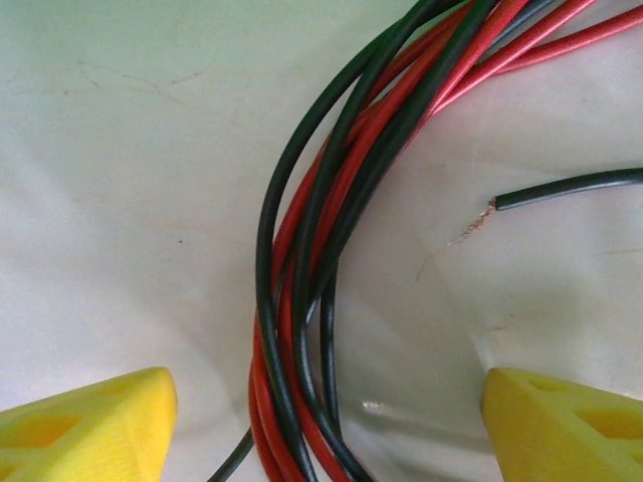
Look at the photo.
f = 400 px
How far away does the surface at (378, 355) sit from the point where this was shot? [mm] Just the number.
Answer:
96
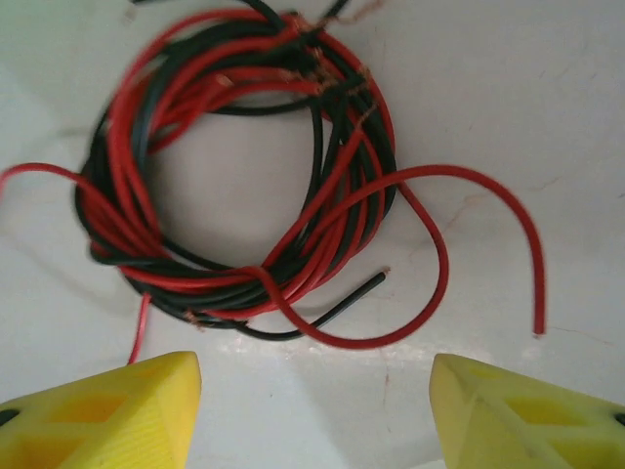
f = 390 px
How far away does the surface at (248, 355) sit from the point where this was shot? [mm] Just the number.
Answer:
165
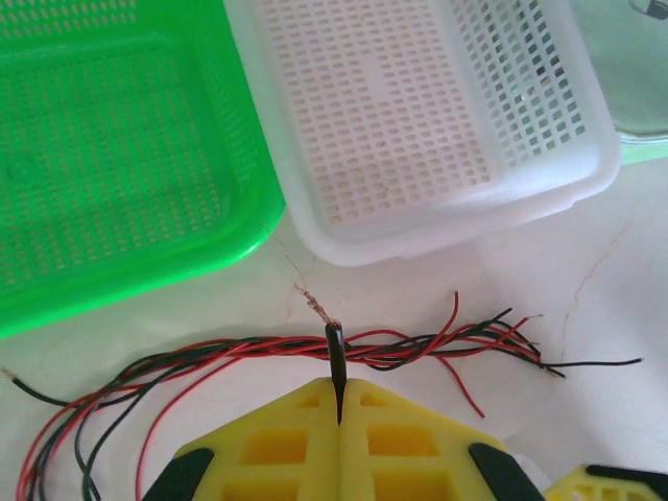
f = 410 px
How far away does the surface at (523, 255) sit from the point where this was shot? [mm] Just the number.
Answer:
405
